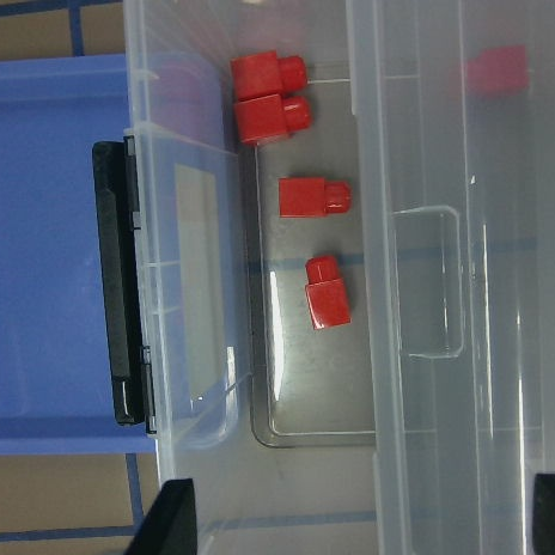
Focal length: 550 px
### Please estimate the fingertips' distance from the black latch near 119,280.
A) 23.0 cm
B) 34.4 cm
A)

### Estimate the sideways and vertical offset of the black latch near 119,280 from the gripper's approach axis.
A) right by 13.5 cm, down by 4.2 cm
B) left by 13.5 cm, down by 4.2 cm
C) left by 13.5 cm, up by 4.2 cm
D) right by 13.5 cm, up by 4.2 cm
C)

